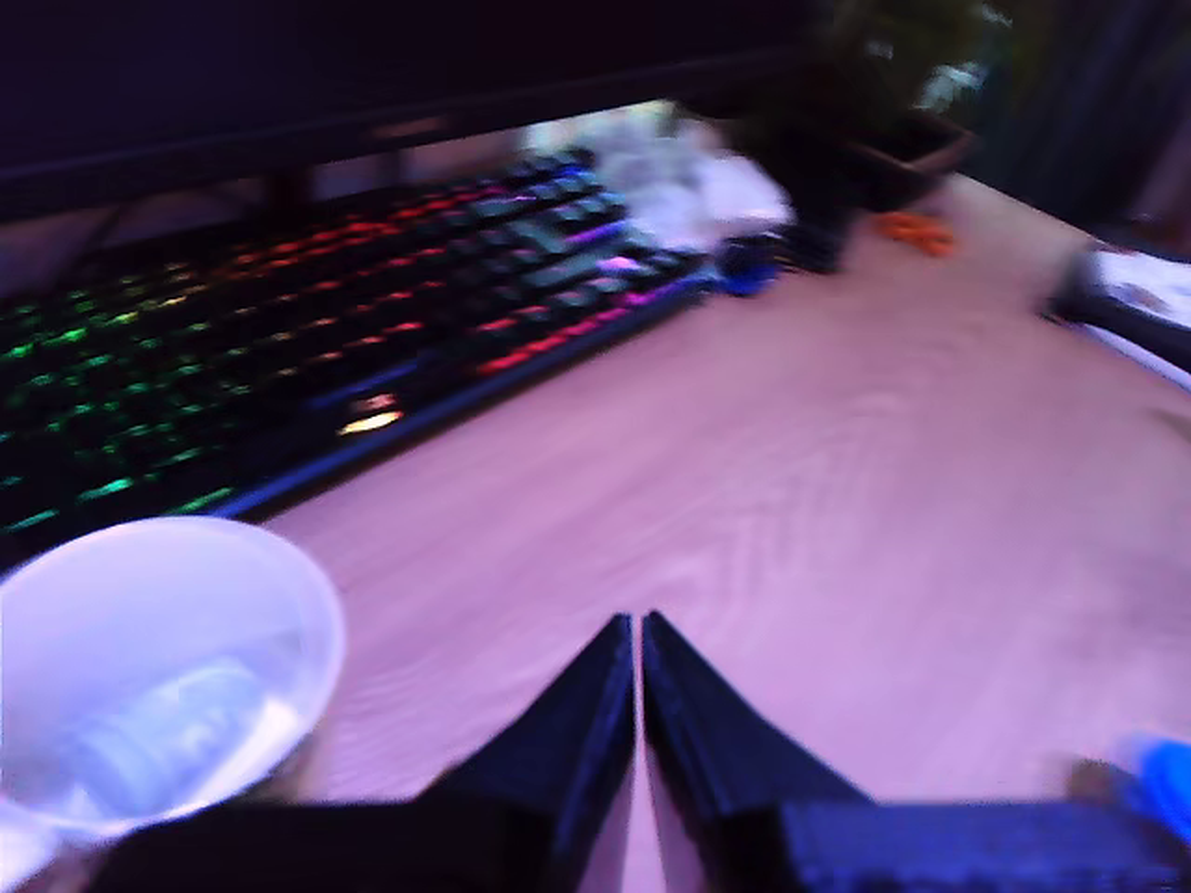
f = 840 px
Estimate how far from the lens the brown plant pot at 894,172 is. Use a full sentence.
Seen from the camera, the brown plant pot at 894,172 lies at a depth of 59.8 centimetres.
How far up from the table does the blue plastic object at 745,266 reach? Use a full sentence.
The blue plastic object at 745,266 stands 2.3 centimetres high.
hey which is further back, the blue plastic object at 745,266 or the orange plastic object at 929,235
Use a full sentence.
Between the blue plastic object at 745,266 and the orange plastic object at 929,235, the greater distance from the camera belongs to the orange plastic object.
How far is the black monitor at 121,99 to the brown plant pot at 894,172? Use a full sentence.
The distance from the black monitor at 121,99 to the brown plant pot at 894,172 is 50.1 centimetres.
